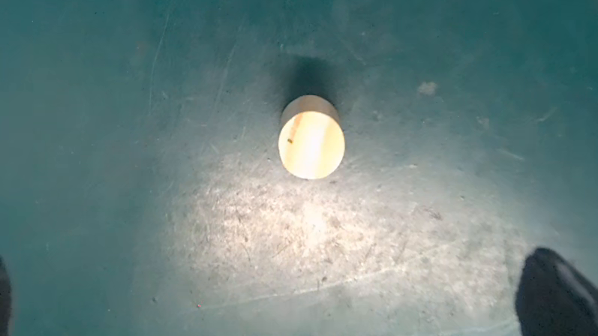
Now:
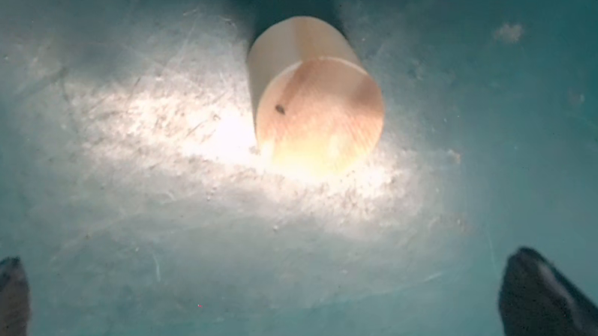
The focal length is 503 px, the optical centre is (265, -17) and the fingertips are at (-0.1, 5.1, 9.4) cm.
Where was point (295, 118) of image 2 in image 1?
[298, 145]
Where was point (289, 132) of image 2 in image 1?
[296, 153]
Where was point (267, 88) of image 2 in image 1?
[283, 130]
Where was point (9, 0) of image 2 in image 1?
[156, 109]
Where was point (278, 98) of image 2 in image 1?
[288, 135]
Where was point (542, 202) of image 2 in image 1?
[483, 195]
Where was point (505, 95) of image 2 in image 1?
[437, 125]
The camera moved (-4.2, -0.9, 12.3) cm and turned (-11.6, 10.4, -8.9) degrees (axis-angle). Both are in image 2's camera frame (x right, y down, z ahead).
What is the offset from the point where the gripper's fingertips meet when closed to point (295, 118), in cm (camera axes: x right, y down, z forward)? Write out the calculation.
Same point in image 1: (298, 145)
Lens distortion: small
Corrected for the turn = (298, 145) rotated by (11.6, -10.4, 8.9) degrees = (190, 35)
Disparity in x = 190 - 295 = -105 px
Pixels from centre = 190 - 265 = -75 px
Depth = (focal length * move right - pixels from centre * move ahead) / disparity = (503 * (-4.2) - (-75) * 12.3) / (-105) = (-2112.6 - (-922.5)) / (-105) = -1190.1 / (-105) = 11.3 cm
Right of the camera ~ 0.7 cm
Down from the camera ~ 2.8 cm
From the fingertips = (right, down, depth) - fingertips = (0.7, 2.8, 11.3) - (-0.1, 5.1, 9.4) = (0.8, -2.3, 1.9) cm
If I closed now, would that point be between the fingertips? no
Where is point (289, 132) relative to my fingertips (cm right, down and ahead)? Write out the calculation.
Same point in image 1: (296, 153)
Lens distortion: small
Corrected for the turn = (296, 153) rotated by (11.6, -10.4, 8.9) degrees = (187, 42)
Disparity in x = 187 - 289 = -102 px
Pixels from centre = 187 - 265 = -78 px
Depth = (focal length * move right - pixels from centre * move ahead) / disparity = (503 * (-4.2) - (-78) * 12.3) / (-102) = (-2112.6 - (-959.4)) / (-102) = -1153.2 / (-102) = 11.3 cm
Right of the camera ~ 0.5 cm
Down from the camera ~ 3.1 cm
From the fingertips = (right, down, depth) - fingertips = (0.5, 3.1, 11.3) - (-0.1, 5.1, 9.4) = (0.6, -2.0, 1.9) cm
If I closed now, would that point be between the fingertips? no
